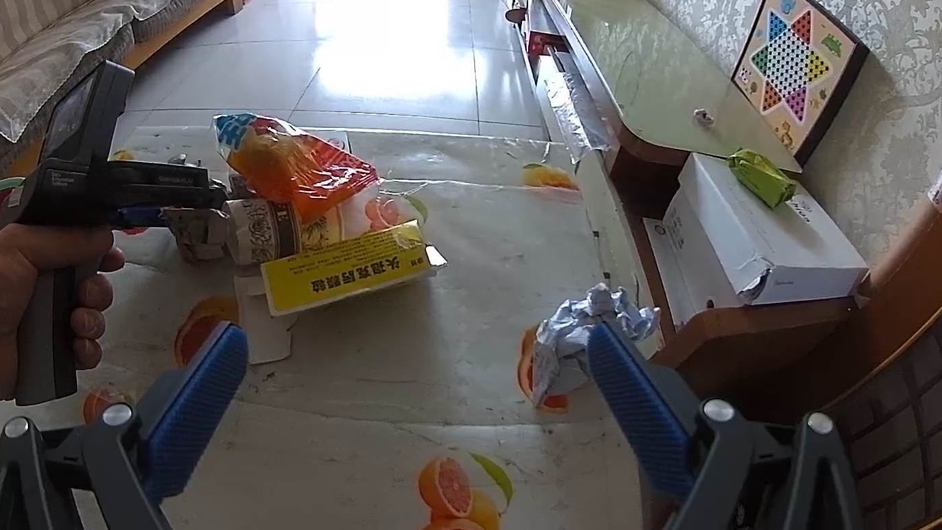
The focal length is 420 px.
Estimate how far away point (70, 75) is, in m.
0.925
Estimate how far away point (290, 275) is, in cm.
25.2
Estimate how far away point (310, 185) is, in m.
0.260
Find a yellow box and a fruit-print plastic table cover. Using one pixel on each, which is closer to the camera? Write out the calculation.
Yellow box: at (393, 256), depth ≈ 26.3 cm
Fruit-print plastic table cover: at (381, 492), depth ≈ 19.7 cm
Depths: 19.7 < 26.3
Answer: fruit-print plastic table cover
